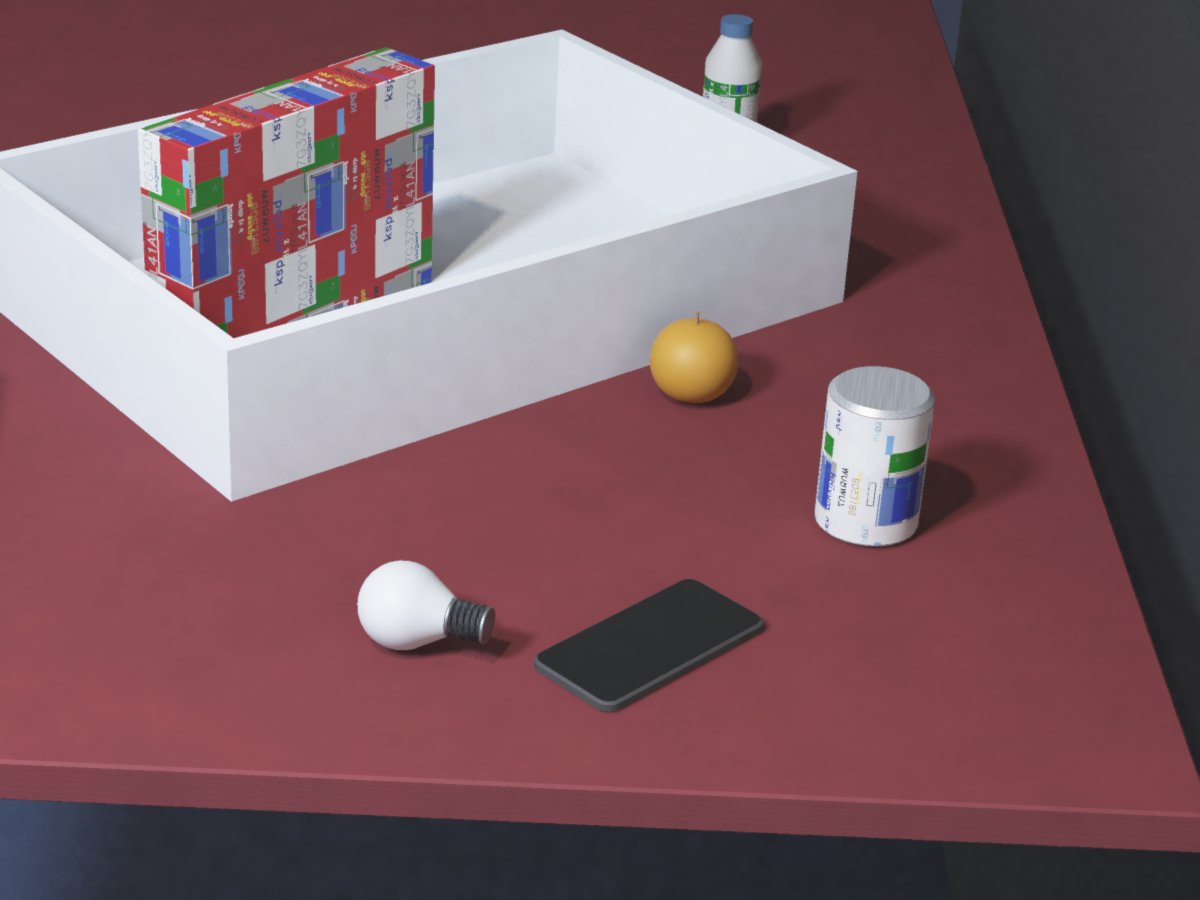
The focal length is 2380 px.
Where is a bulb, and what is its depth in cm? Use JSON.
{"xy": [418, 609], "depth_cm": 150.8}
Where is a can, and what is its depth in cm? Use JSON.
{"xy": [874, 456], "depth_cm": 164.0}
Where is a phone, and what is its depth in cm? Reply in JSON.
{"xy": [647, 644], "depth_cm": 154.5}
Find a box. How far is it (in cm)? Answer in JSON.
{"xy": [294, 194], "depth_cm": 184.5}
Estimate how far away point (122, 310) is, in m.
1.75
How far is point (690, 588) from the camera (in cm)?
160.7
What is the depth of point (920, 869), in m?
2.83
